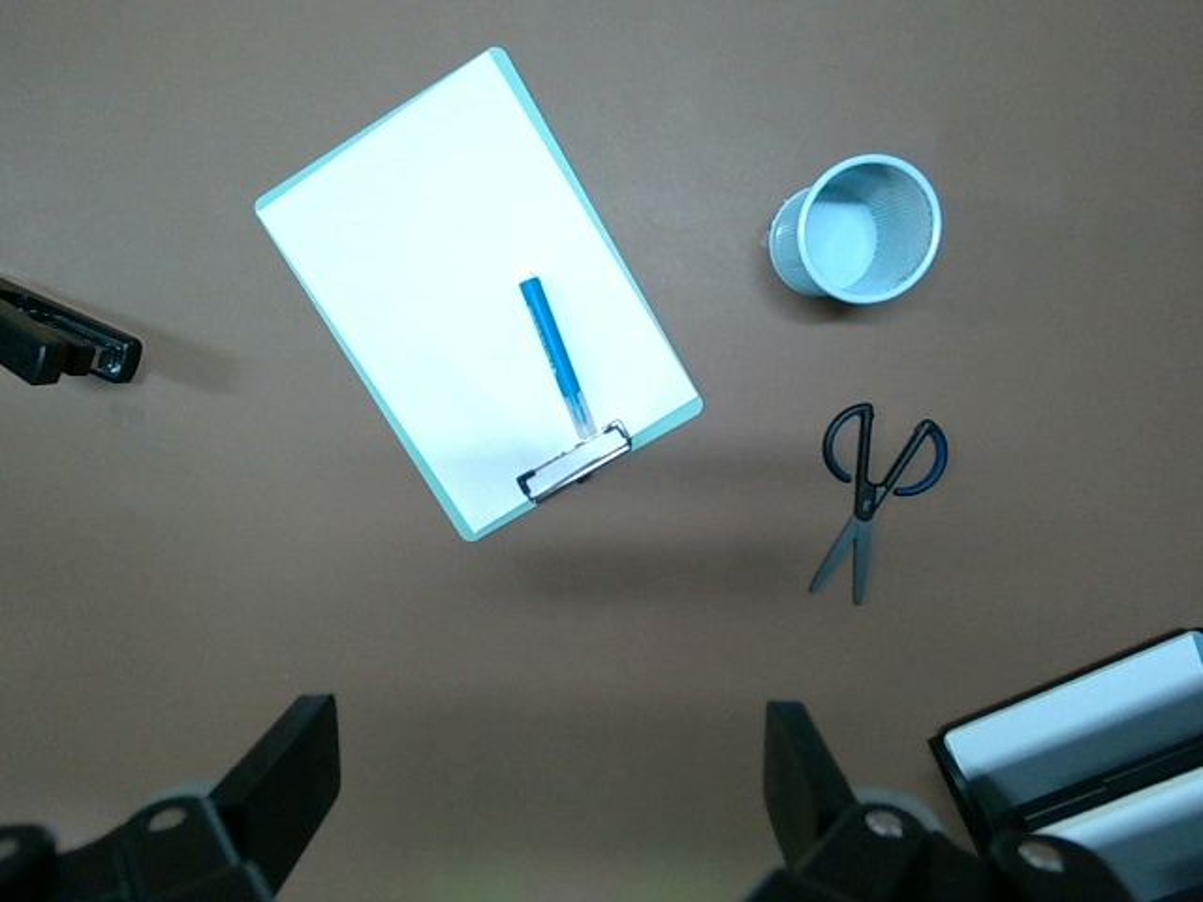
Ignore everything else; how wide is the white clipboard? 22.1 centimeters
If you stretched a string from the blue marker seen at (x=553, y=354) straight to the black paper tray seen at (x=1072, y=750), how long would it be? 52.9 centimeters
